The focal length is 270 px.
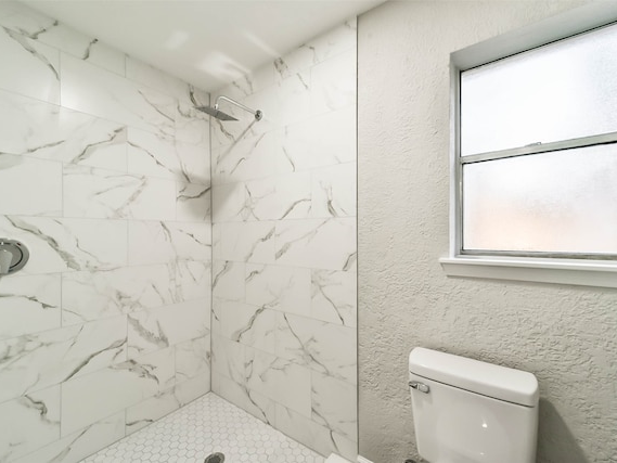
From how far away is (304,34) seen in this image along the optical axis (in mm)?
1427

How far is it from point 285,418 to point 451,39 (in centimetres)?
205

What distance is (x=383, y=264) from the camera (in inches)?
48.3

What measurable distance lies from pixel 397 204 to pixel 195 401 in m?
1.90

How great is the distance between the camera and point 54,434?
1337mm

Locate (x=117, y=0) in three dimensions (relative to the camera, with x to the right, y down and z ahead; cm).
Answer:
(-87, -105, 125)

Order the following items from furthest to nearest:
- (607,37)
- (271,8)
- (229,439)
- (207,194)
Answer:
(207,194), (229,439), (271,8), (607,37)

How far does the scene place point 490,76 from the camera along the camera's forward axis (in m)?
1.12

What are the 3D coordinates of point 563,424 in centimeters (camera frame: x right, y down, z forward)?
(85, 65, 87)

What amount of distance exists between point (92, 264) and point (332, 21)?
5.80 ft

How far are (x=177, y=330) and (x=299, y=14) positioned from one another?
6.43ft

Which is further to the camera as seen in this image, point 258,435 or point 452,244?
point 258,435

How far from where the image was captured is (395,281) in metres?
1.20

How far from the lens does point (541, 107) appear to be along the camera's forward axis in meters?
1.01

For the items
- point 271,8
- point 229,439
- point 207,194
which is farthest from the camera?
point 207,194

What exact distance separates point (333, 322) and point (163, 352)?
115 centimetres

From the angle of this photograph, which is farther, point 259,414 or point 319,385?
point 259,414

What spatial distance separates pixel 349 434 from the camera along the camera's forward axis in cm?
132

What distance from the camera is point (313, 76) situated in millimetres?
1455

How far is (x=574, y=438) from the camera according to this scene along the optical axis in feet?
2.82

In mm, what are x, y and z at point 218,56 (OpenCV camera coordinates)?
(-534, -1044, 1625)

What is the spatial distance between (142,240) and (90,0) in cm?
118

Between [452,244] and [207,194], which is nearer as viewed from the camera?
[452,244]
